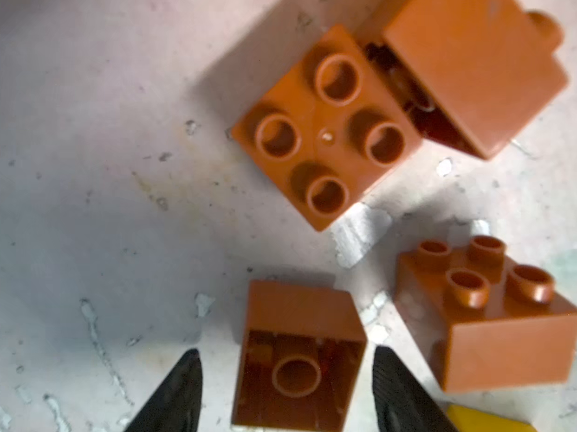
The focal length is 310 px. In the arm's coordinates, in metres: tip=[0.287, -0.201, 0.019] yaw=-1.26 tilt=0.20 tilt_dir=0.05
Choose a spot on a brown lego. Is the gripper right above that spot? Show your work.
Brown lego: pixel (494, 327)
Going straight down, the gripper lands at: (284, 359)
Error right in the image ≈ 0.048 m
Error up in the image ≈ 0.025 m
Image right, in the arm's axes = (cos(yaw), sin(yaw)) = (cos(-1.26), sin(-1.26)) = (0.306, -0.952)
Image up, in the arm's axes = (-sin(yaw), cos(yaw)) = (0.952, 0.306)
Move = error right × image right + error up × image up = 0.048 × (0.306, -0.952) + 0.025 × (0.952, 0.306) = (0.038, -0.038) m
Target = tip + move = (0.287, -0.201) + (0.038, -0.038) = (0.325, -0.239) m
Length of the move = √(0.038² + (-0.038)²) = 0.054 m
Lined up (within 0.02 m)? 0.054 ≥ 0.02, so no
